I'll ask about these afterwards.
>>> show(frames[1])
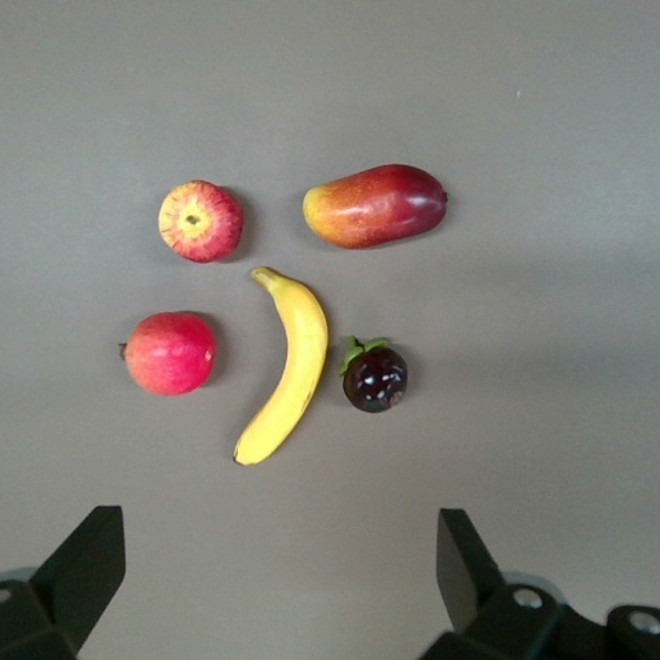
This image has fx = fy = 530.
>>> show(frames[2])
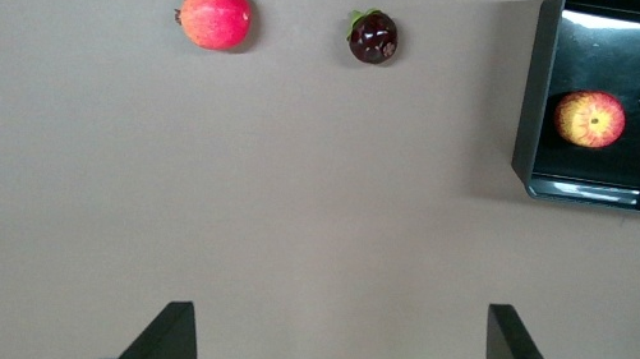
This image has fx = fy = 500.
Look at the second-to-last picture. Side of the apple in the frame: left.
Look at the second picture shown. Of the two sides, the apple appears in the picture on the right.
